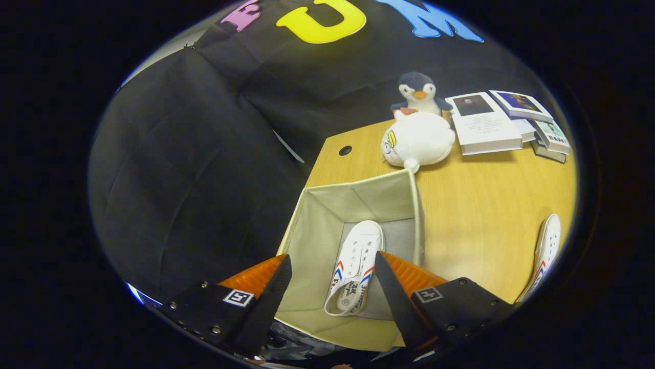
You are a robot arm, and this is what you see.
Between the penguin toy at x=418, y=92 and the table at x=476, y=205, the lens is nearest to the table.
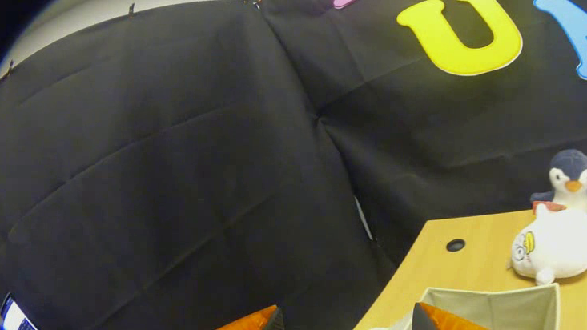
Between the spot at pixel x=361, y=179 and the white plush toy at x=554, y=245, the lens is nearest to the white plush toy at x=554, y=245.
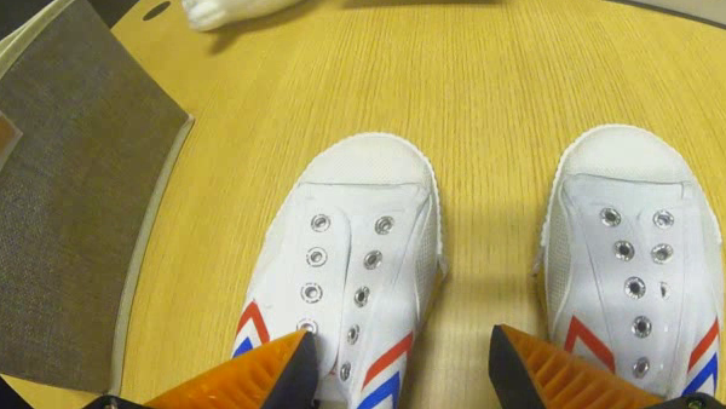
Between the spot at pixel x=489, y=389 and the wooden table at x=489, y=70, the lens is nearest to the spot at pixel x=489, y=389.
